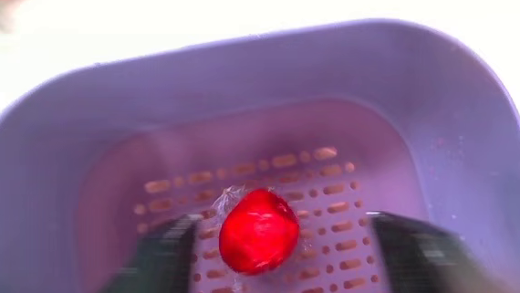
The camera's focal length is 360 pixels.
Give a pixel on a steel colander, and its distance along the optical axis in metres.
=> not in view
